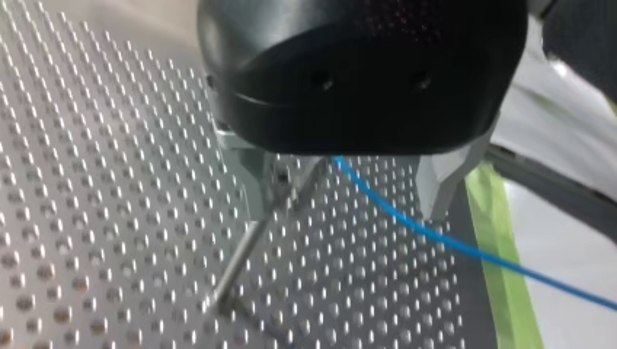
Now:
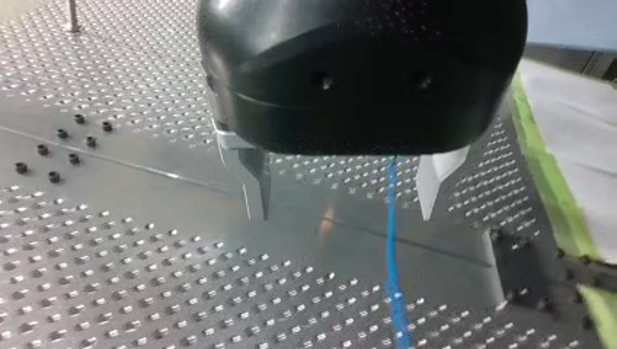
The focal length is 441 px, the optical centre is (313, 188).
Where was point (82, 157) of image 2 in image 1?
out of view
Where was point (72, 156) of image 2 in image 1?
out of view
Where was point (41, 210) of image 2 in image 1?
out of view
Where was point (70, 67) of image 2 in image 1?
out of view
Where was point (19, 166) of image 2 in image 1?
out of view
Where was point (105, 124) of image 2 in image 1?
out of view
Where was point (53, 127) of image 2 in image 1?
out of view
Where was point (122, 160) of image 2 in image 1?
out of view
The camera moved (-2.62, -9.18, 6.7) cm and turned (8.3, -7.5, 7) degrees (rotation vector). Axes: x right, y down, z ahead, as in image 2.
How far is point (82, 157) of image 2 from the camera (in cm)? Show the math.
Match in image 1: out of view, so can't triangulate
Estimated depth ≈ 42.2 cm
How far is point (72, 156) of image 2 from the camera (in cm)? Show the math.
Match in image 1: out of view, so can't triangulate
Estimated depth ≈ 41.7 cm
